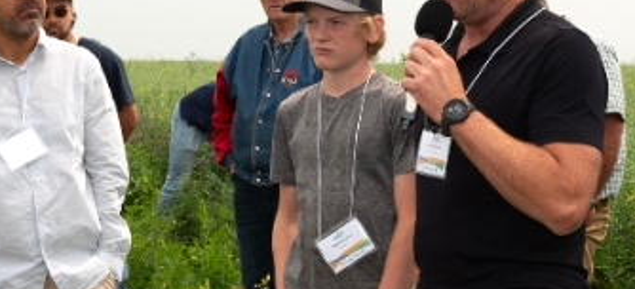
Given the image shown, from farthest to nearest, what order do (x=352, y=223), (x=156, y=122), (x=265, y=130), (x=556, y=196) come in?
1. (x=156, y=122)
2. (x=265, y=130)
3. (x=352, y=223)
4. (x=556, y=196)

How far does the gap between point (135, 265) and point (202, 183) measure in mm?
2535

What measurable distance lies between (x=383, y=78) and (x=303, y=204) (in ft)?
1.50

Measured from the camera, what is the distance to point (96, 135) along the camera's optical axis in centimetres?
388

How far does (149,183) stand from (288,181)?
699 cm

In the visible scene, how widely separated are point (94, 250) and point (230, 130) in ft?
7.37

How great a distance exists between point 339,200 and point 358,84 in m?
0.36

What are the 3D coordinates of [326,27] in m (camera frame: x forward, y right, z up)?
(3.56, 0.03, 0.34)

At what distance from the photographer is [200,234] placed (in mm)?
9083

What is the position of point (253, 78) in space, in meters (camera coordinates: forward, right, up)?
(5.71, -0.30, 0.31)

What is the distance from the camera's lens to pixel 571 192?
255 cm

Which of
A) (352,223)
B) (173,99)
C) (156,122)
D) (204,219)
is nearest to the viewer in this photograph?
(352,223)

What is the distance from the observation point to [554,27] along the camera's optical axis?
2691 millimetres

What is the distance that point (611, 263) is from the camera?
6.07m

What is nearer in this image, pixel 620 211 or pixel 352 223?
pixel 352 223

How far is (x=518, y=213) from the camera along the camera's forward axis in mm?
2688

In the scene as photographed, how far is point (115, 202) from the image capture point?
3.87 m

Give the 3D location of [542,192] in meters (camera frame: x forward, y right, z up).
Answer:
(2.52, 0.47, -0.10)

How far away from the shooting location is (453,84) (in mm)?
2617

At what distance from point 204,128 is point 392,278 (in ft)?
19.1

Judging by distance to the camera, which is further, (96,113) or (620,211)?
(620,211)

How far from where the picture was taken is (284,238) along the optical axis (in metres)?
3.78

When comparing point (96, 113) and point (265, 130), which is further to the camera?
point (265, 130)
